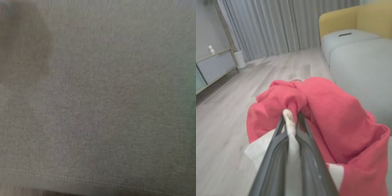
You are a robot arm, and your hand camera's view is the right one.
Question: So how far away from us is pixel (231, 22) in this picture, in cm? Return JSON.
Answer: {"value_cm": 335.9}

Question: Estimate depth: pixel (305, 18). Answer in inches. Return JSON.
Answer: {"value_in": 125.4}

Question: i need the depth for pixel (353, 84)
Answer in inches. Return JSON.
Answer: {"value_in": 28.8}

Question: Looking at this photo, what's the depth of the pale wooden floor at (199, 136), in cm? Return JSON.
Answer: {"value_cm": 113.5}

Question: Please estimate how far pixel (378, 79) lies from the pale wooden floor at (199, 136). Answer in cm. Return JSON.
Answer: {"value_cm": 140.2}

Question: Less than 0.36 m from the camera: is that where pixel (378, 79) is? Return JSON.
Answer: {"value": false}

